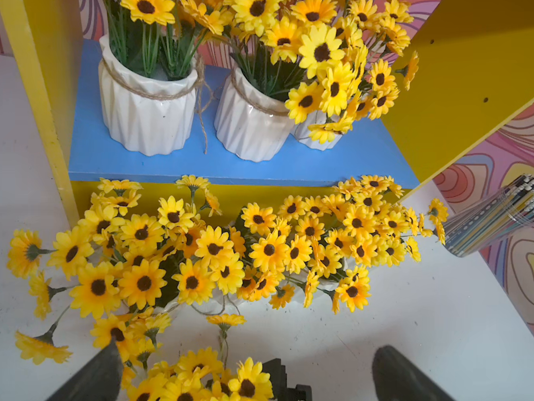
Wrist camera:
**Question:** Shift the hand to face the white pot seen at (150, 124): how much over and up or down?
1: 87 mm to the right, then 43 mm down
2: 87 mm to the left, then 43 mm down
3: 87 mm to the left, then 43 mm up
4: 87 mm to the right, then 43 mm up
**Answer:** 3: 87 mm to the left, then 43 mm up

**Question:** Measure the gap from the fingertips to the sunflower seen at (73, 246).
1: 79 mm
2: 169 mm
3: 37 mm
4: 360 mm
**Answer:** 2: 169 mm

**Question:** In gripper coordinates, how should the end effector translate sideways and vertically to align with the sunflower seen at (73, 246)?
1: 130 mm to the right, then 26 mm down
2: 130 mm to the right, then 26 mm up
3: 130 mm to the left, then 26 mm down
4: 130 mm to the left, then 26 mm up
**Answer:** 3: 130 mm to the left, then 26 mm down

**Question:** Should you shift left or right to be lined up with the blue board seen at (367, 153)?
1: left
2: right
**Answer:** 2: right

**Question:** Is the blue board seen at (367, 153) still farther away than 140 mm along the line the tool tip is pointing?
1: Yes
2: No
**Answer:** 1: Yes

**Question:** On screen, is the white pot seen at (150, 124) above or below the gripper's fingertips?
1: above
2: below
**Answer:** 1: above

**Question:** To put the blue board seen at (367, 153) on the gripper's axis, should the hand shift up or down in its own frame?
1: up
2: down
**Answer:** 2: down

